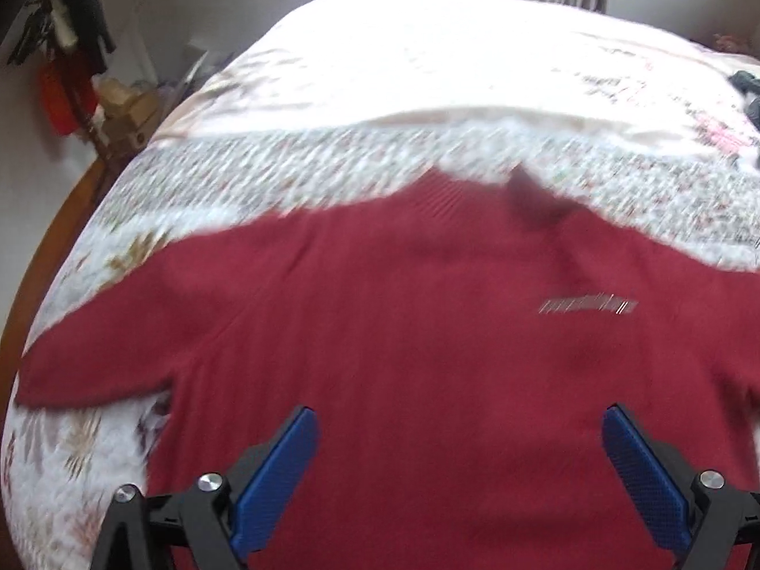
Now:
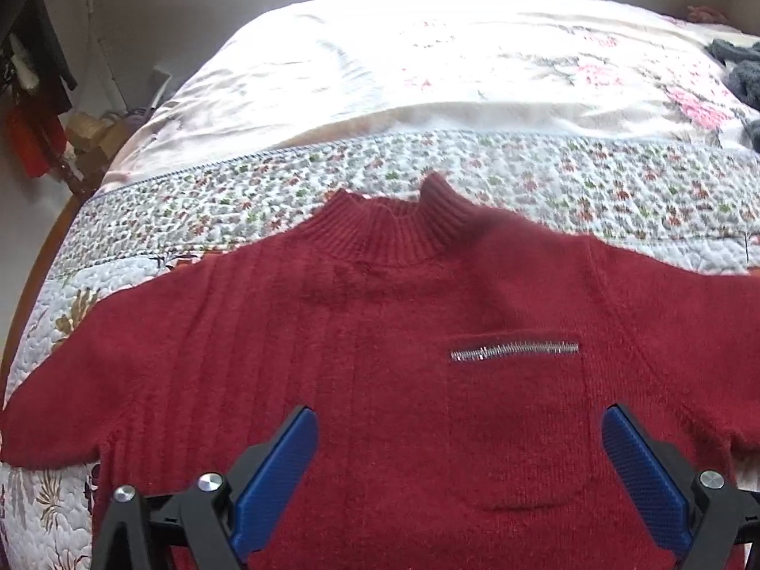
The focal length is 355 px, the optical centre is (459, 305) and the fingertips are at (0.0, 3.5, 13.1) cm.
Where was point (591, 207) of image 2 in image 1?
[635, 209]
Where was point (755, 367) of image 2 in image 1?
out of view
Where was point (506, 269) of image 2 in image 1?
[579, 247]
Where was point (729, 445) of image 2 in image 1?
[744, 395]
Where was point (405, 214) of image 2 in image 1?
[496, 195]
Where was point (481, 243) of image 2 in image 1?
[558, 224]
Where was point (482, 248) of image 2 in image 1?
[560, 229]
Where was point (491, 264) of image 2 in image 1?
[567, 242]
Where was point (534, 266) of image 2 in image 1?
[600, 246]
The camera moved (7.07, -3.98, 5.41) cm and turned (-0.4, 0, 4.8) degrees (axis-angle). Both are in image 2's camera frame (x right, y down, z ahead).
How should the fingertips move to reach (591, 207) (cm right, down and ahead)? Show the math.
Same point in image 1: (635, 209)
Lens distortion: too large to triangulate
Estimated depth: about 31.2 cm
Right of the camera: about 12.5 cm
Down from the camera: about -9.3 cm
From the fingertips = (right, down, depth) - fingertips = (12.5, -9.3, 31.2) - (0.0, 3.5, 13.1) = (12.5, -12.8, 18.1) cm
Between the fingers? no
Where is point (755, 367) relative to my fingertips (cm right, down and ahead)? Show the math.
Same point in image 1: out of view, so can't triangulate
Estimated depth: about 20.2 cm
Right of the camera: about 23.0 cm
Down from the camera: about 4.8 cm
From the fingertips = (right, down, depth) - fingertips = (23.0, 4.8, 20.2) - (0.0, 3.5, 13.1) = (23.0, 1.3, 7.1) cm
Between the fingers? no
